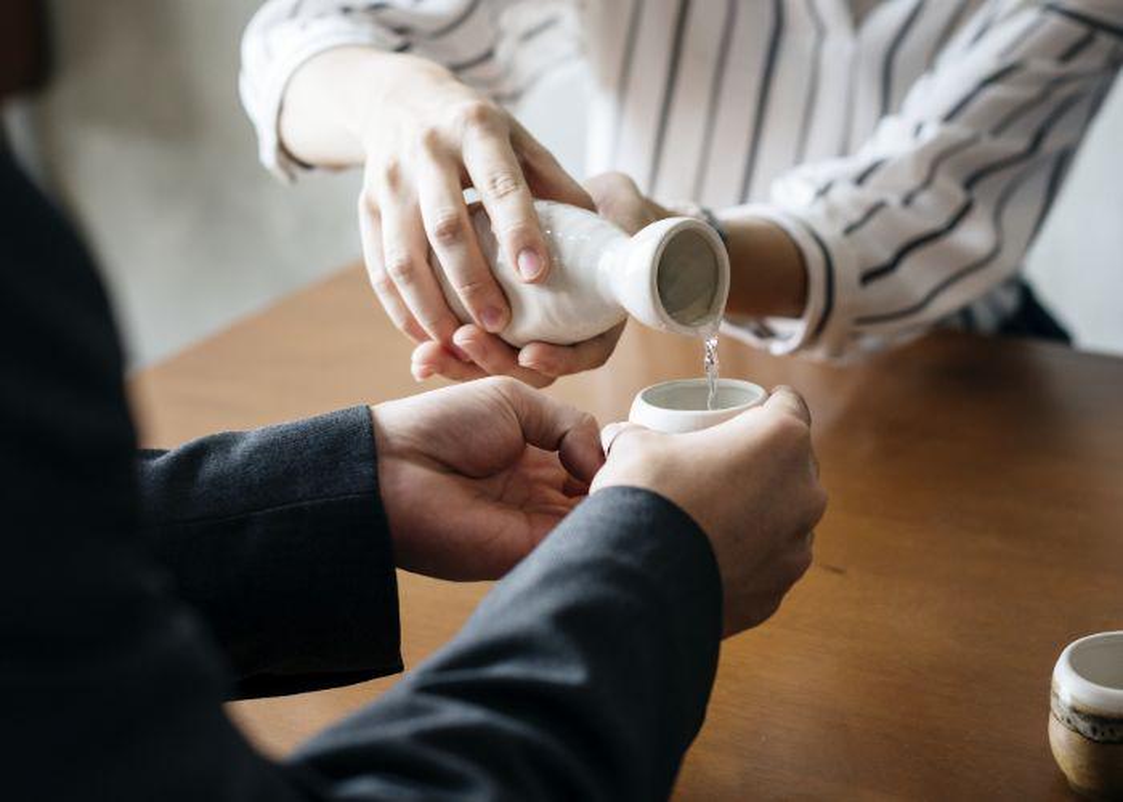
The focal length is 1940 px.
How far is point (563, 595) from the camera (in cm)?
57.7
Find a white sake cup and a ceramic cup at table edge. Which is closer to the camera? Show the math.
White sake cup: pixel (692, 405), depth: about 75.7 cm
Ceramic cup at table edge: pixel (1088, 719), depth: about 65.4 cm
Depths: 65.4 < 75.7
Closer to the camera: ceramic cup at table edge
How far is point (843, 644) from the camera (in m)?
0.760
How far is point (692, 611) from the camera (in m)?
0.597
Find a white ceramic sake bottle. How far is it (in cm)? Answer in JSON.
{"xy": [608, 278], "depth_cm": 74.8}
